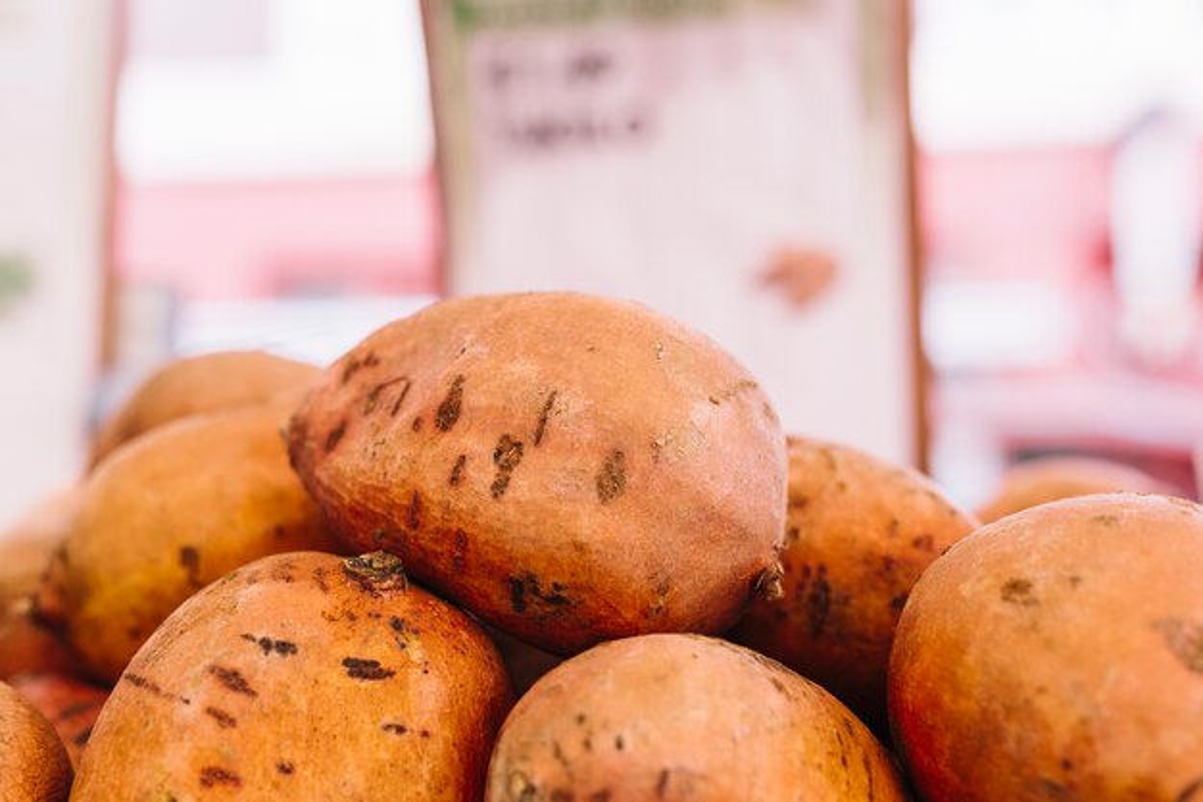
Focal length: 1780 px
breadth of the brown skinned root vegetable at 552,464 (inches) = 4
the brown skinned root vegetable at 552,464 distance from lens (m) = 0.48
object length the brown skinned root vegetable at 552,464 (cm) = 14
